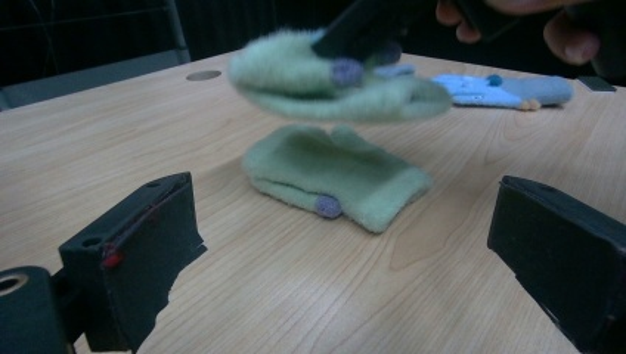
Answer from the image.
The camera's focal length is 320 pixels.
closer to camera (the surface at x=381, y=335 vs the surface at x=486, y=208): surface at x=381, y=335
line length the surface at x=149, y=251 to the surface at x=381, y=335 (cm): 10.3
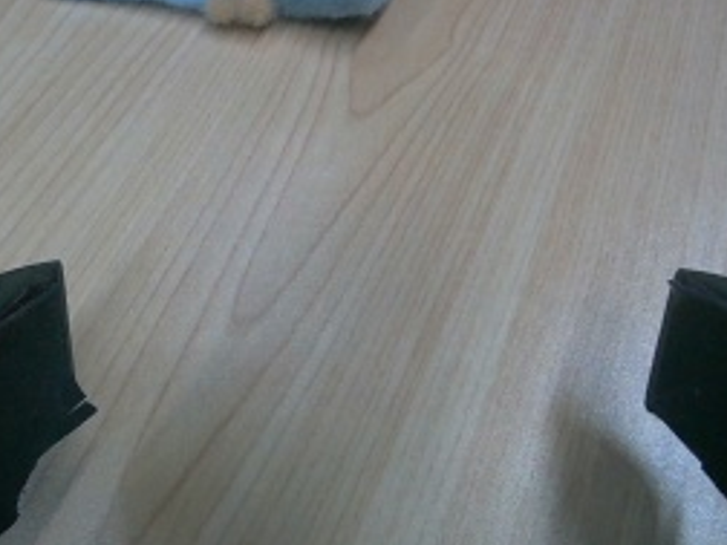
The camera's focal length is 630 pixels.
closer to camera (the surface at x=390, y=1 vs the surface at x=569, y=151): surface at x=569, y=151
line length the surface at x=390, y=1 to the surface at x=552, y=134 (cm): 6.1
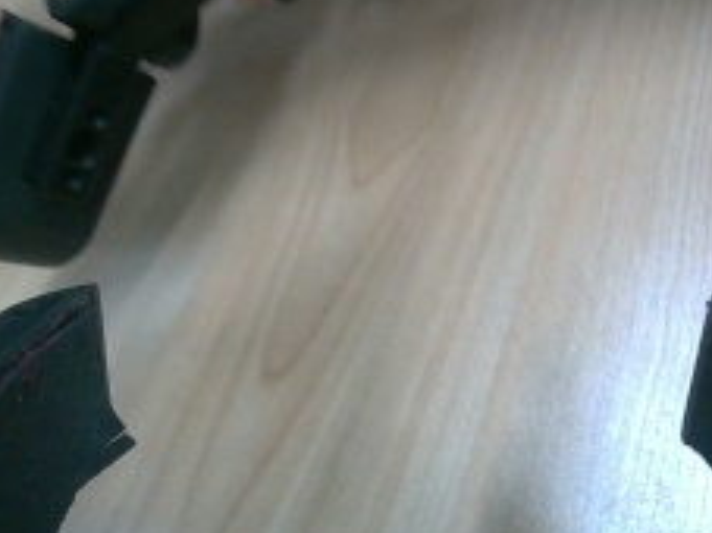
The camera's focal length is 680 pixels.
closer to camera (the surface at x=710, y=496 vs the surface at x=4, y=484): surface at x=4, y=484
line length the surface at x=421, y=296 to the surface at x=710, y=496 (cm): 7.3
